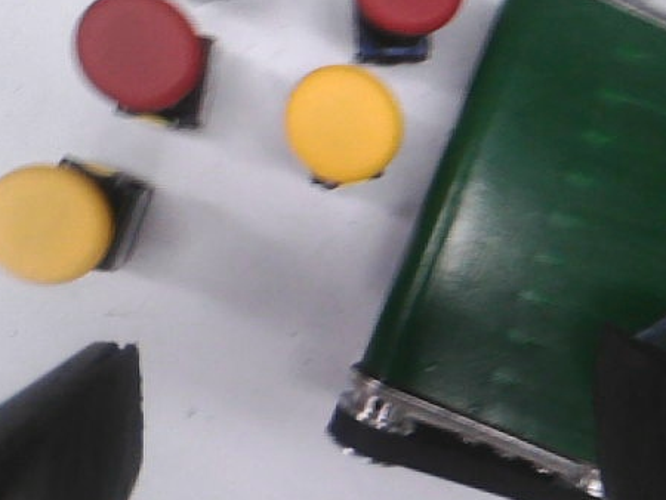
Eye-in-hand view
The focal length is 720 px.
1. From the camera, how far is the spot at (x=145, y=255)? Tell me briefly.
About 30.5cm.
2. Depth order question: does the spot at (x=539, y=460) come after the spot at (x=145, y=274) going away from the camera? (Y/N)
N
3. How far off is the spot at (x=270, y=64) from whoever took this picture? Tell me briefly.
Close to 30.1cm.
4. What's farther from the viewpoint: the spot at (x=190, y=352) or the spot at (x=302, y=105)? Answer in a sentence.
The spot at (x=190, y=352) is the farther one.
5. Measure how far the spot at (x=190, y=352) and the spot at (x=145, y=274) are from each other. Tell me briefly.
3.7cm
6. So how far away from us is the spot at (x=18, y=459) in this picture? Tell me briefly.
7.9cm or so.
